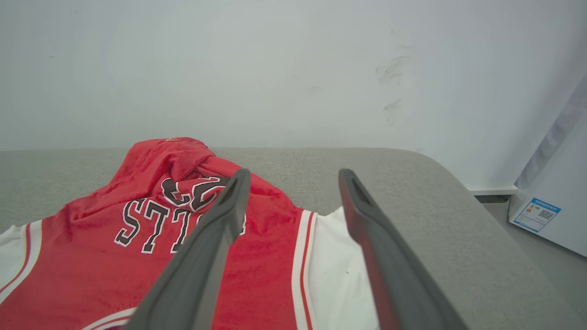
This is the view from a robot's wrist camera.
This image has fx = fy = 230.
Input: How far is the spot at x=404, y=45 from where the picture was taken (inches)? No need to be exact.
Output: About 21 in from the camera.
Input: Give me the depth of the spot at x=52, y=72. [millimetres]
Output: Roughly 533 mm.
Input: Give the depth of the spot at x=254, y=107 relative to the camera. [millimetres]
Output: It's about 598 mm away.
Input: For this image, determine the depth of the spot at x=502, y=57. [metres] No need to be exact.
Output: Roughly 0.54 m.
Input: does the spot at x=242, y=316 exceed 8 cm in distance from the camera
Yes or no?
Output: yes
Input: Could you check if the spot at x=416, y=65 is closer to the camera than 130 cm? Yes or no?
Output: yes
